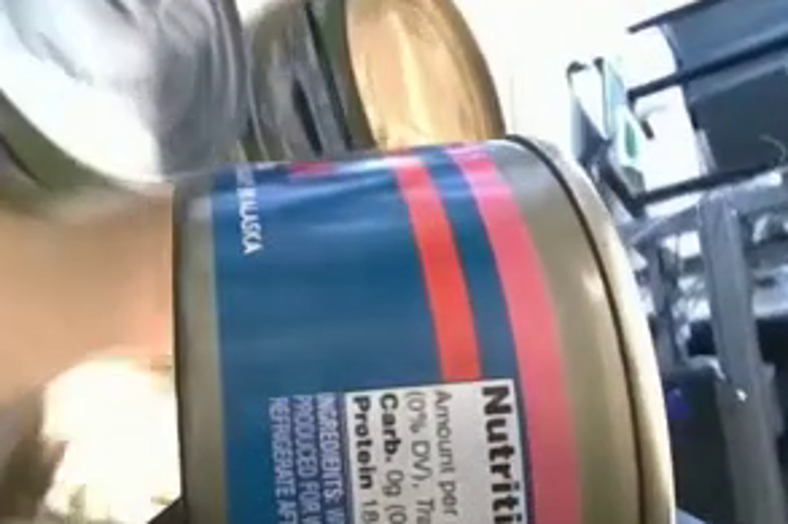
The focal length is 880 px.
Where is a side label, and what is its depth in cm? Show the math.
Location: (388, 366)
Opposite edges: (227, 483), (525, 468)
Size in the image = √((525 - 227)² + (483 - 468)²) = 298 px
Physical size ≈ 2.7 cm
Depth = focal length · physical size / size in the image = 880 · 2.7 / 298 = 8.0 cm
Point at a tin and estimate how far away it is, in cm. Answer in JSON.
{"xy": [402, 444], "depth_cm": 7.9}
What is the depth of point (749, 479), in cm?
252.1
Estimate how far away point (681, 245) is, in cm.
308.5
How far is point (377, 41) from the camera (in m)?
0.218
